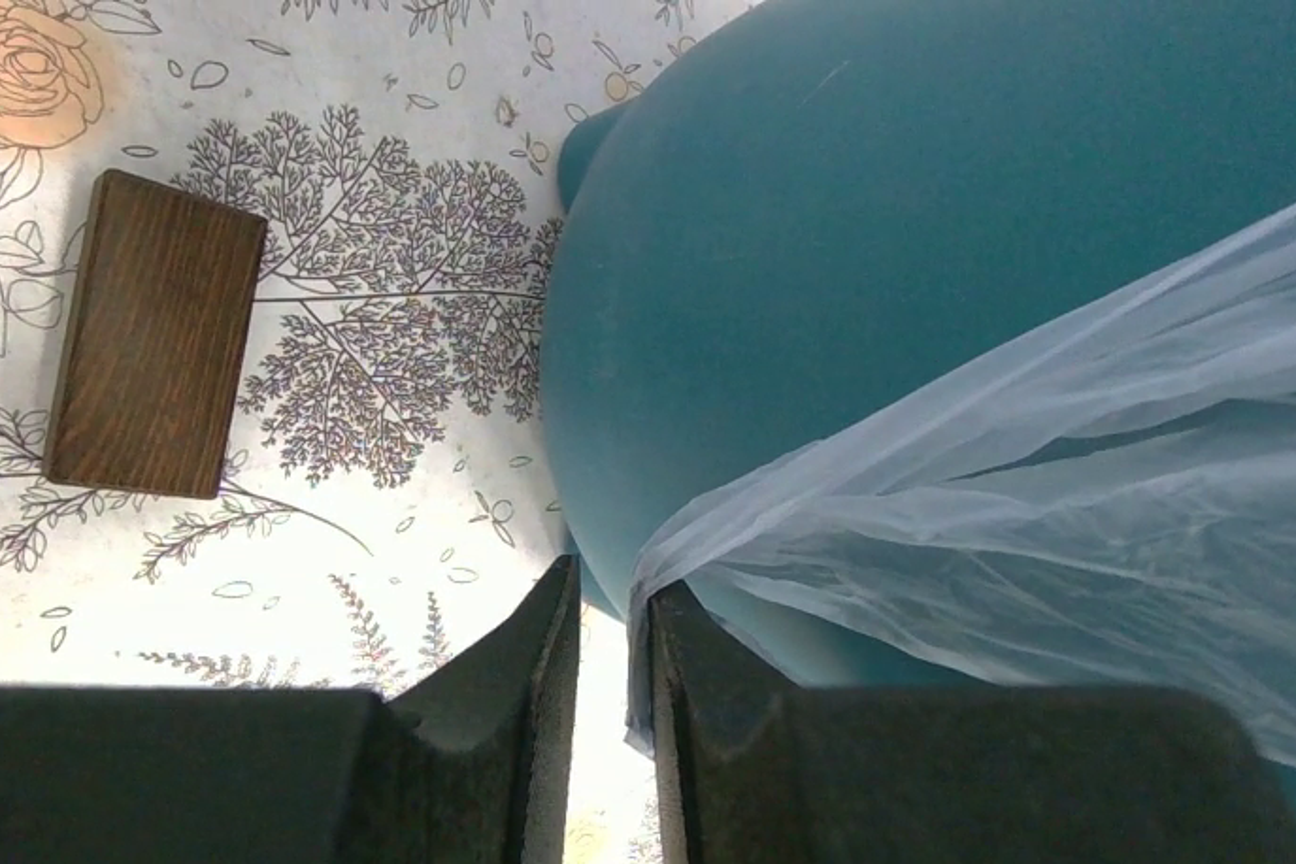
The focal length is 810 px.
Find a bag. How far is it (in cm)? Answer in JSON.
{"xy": [1119, 510], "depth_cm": 9.9}
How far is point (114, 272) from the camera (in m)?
0.151
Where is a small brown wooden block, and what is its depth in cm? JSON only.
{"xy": [159, 321], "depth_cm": 15.6}
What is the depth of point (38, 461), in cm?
15.8
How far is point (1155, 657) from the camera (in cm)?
10.0
